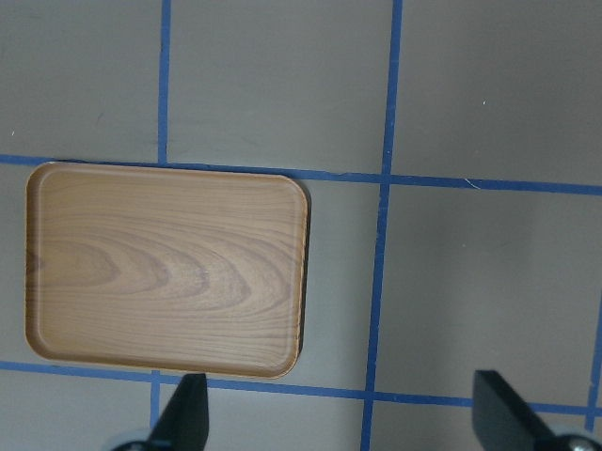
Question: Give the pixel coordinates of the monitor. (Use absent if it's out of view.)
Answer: absent

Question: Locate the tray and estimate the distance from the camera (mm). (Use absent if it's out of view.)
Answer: (166, 267), 488mm

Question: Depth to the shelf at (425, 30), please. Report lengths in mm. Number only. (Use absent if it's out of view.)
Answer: absent

